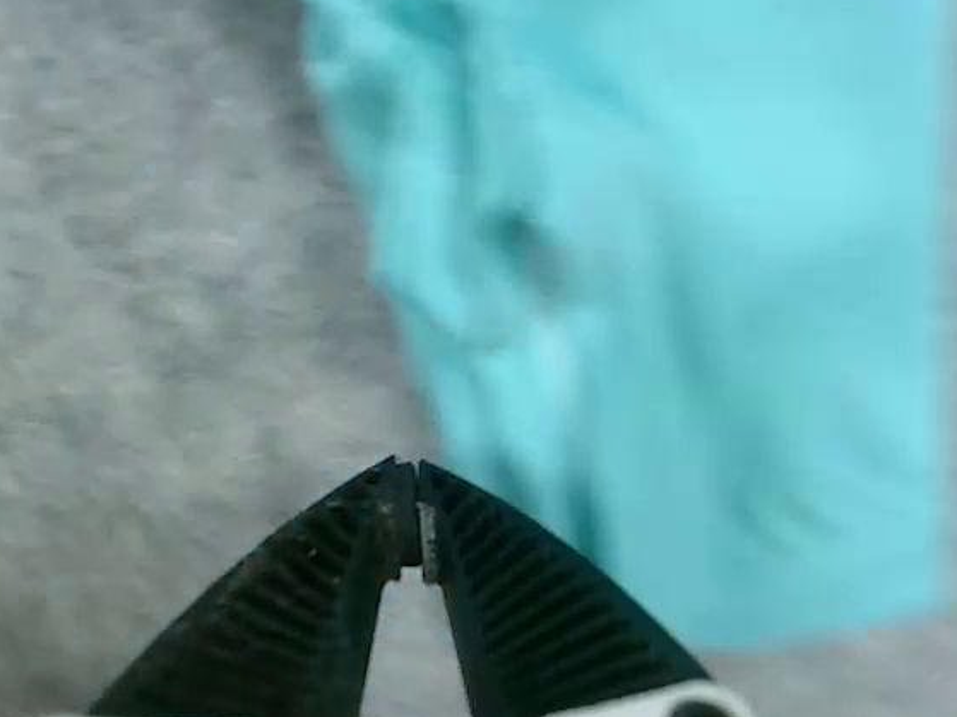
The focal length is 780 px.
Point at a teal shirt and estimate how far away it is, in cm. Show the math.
Pixel: (707, 296)
Opposite edges: (394, 311), (951, 311)
Size in the image = 951 - 394 = 557 px
Physical size ≈ 13.0 cm
Depth = focal length × physical size / size in the image = 780 × 13.0 / 557 = 18.2 cm
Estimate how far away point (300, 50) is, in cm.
14.0
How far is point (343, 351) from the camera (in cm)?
16.5
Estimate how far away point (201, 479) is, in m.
0.17
